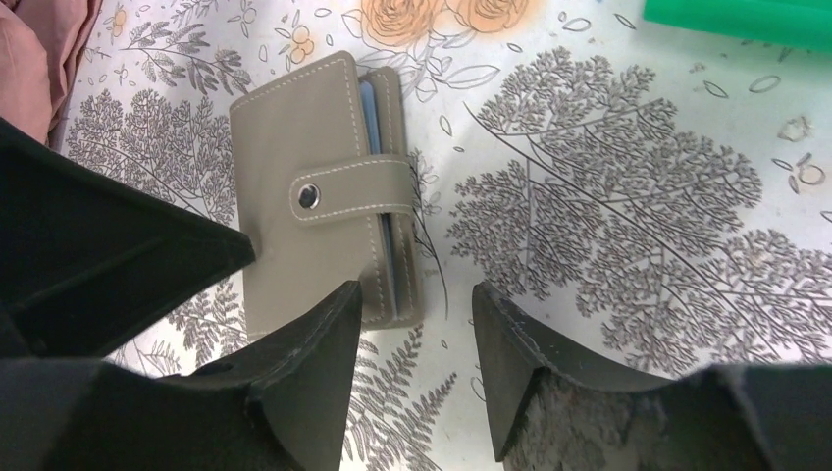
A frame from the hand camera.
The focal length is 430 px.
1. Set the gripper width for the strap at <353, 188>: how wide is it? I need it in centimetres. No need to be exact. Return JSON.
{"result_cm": 2}
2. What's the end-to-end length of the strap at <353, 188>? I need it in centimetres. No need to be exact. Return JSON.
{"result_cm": 5}
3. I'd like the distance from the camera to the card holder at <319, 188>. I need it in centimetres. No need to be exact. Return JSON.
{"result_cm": 16}
